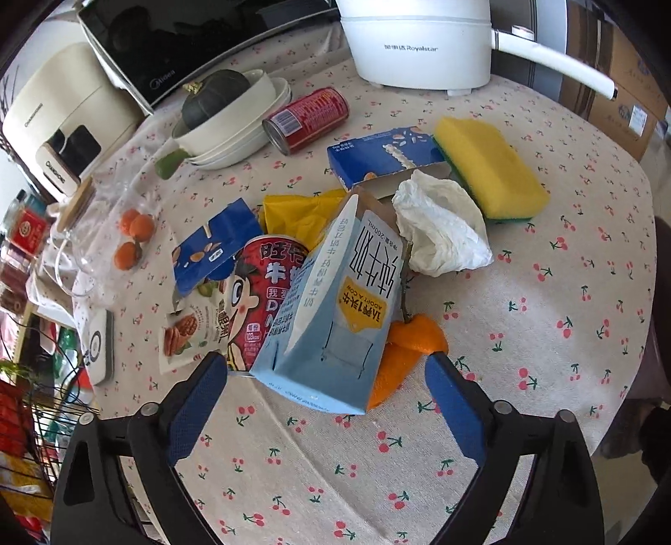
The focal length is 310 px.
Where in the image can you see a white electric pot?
(420, 38)

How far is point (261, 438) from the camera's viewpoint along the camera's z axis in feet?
0.495

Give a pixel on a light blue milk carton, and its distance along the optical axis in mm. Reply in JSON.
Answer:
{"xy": [336, 318], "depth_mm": 109}

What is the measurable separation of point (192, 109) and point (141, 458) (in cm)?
34.2

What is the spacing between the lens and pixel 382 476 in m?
0.122

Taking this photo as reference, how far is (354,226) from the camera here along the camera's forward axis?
130mm

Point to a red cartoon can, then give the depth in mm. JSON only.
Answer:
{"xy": [259, 303], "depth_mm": 137}

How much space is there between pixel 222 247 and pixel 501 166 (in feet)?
0.707

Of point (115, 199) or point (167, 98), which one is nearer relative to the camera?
point (167, 98)

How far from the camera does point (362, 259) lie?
129mm

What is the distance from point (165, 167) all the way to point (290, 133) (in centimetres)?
16.7

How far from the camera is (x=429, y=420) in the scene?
0.130 meters

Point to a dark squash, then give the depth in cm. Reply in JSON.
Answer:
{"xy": [215, 97], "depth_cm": 22.4}

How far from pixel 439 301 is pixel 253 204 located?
0.195 m

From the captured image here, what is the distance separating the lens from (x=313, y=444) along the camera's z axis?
0.142 meters

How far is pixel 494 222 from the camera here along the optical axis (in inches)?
6.24

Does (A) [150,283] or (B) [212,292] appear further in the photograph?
(A) [150,283]

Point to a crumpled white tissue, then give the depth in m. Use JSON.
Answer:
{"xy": [439, 226], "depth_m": 0.135}

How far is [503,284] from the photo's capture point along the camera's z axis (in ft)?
0.468

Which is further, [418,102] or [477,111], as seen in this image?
[418,102]

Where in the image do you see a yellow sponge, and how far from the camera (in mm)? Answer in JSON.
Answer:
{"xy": [490, 171], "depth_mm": 126}

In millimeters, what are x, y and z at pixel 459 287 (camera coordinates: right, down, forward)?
(87, 3, 156)

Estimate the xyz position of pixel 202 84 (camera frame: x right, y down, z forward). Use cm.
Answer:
(-16.0, -25.3, 22.6)
